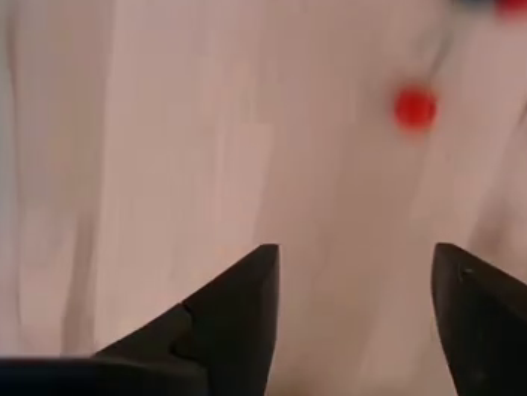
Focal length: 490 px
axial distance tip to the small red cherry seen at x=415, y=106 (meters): 0.179
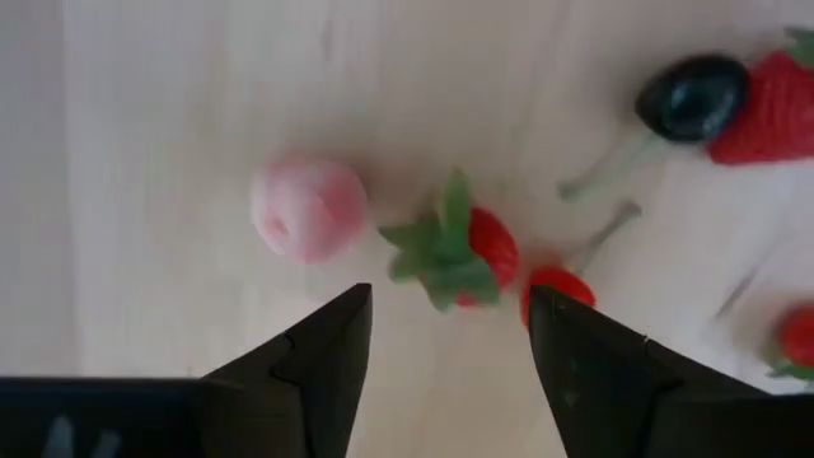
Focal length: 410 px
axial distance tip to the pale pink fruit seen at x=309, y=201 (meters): 0.012
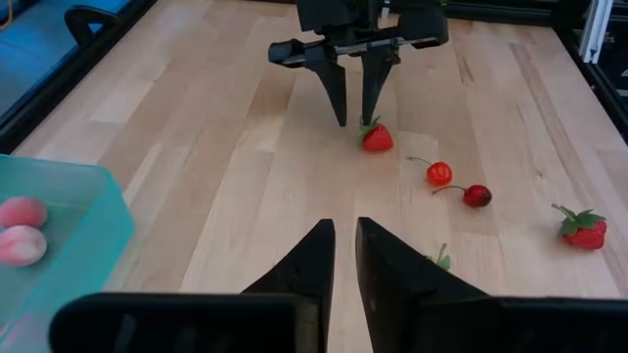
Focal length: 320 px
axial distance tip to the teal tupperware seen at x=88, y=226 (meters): 0.113
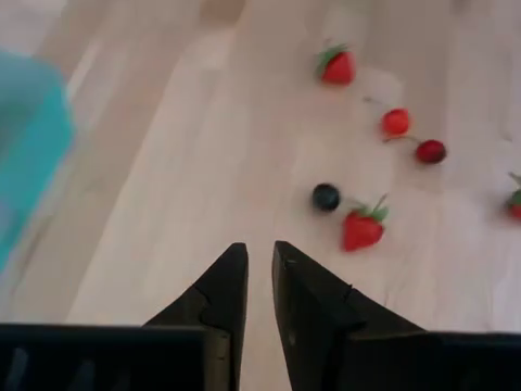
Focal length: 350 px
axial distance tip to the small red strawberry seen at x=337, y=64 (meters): 0.277
